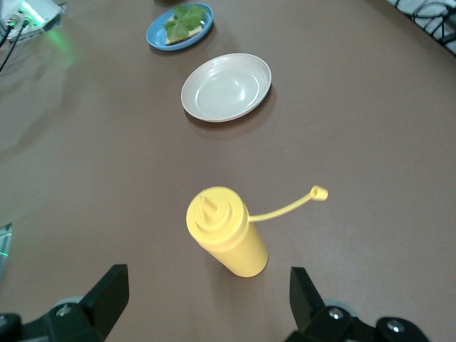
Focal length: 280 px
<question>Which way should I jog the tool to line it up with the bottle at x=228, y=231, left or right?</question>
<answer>right</answer>
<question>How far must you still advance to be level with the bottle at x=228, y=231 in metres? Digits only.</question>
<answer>0.096</answer>
